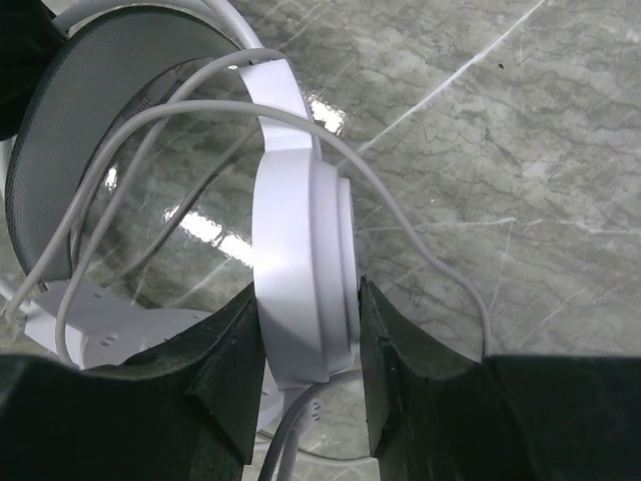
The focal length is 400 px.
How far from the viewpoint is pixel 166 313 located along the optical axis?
0.743 feet

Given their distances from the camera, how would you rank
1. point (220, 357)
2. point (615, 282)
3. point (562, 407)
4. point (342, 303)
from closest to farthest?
1. point (562, 407)
2. point (220, 357)
3. point (342, 303)
4. point (615, 282)

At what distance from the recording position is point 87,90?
0.18 meters

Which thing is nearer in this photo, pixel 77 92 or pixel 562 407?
pixel 562 407

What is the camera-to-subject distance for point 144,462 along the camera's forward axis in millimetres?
55

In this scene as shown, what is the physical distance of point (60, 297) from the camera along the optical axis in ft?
0.66

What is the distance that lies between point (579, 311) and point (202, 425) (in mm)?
228

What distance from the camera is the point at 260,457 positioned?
25.5cm

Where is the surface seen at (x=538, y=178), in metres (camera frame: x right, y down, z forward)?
(0.118, -0.033, 0.219)

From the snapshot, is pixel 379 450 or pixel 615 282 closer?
pixel 379 450

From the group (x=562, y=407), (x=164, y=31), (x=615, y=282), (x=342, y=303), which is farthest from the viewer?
(x=615, y=282)

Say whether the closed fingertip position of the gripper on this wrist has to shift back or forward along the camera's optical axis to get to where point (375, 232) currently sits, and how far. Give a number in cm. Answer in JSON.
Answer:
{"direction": "forward", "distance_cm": 8.2}

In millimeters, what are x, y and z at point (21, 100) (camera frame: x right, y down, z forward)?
(-142, -64, 180)

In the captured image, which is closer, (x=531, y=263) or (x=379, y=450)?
(x=379, y=450)

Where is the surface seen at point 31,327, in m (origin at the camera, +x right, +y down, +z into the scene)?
(-0.146, 0.044, 0.192)

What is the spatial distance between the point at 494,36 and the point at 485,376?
0.23m

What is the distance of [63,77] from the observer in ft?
0.58

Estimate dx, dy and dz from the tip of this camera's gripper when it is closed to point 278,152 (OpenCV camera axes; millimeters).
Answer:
(-13, -51, 1)

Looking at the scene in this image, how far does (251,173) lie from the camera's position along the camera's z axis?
235 mm

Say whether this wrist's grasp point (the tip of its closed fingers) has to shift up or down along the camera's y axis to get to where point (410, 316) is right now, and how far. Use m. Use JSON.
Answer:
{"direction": "down", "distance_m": 0.028}

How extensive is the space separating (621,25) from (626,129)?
0.178ft

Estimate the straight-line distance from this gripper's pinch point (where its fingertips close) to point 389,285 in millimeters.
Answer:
95

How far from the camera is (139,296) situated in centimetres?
25.2

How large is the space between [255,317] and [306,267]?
0.92 inches

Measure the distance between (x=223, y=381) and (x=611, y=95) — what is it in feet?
0.80

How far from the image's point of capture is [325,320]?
133 mm

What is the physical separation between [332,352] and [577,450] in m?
0.11
